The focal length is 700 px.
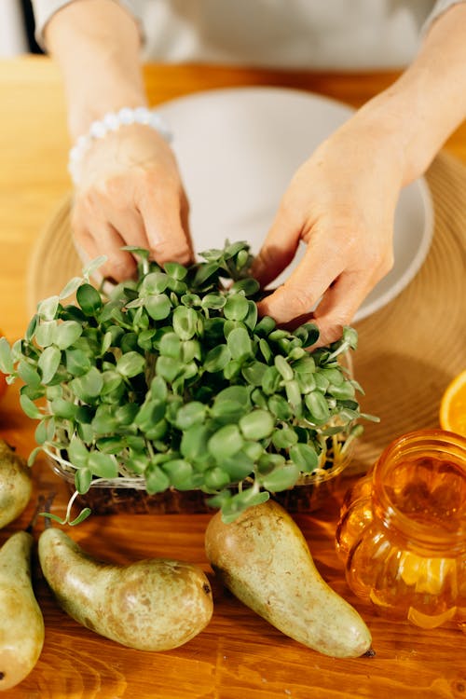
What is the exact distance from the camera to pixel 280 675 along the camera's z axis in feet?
1.94

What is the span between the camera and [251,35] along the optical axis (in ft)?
3.55

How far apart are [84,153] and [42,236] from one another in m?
0.16

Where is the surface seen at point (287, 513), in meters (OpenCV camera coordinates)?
(0.05, 0.15, 0.65)

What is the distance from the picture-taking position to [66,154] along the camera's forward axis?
40.1 inches

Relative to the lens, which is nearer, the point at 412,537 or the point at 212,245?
the point at 412,537

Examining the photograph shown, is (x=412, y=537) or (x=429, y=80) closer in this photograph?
(x=412, y=537)

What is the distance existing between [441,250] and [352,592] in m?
0.46

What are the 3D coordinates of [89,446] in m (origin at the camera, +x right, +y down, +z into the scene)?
(-0.12, 0.08, 0.60)

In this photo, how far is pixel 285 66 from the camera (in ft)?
3.64

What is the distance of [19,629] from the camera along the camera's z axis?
0.56m

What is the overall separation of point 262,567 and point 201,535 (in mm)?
109

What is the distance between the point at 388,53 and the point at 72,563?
0.89m

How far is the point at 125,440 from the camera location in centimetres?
53

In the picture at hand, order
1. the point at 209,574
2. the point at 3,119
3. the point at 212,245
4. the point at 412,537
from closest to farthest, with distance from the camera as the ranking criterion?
1. the point at 412,537
2. the point at 209,574
3. the point at 212,245
4. the point at 3,119

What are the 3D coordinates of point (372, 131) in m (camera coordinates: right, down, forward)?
(0.14, -0.22, 0.69)

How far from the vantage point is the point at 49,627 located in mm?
621

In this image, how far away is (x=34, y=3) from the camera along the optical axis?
0.88 metres

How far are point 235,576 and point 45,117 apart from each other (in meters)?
0.77

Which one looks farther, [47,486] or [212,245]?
[212,245]

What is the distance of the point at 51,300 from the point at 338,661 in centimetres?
39

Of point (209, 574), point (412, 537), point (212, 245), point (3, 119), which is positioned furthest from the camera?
point (3, 119)

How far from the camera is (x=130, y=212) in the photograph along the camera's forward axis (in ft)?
2.34
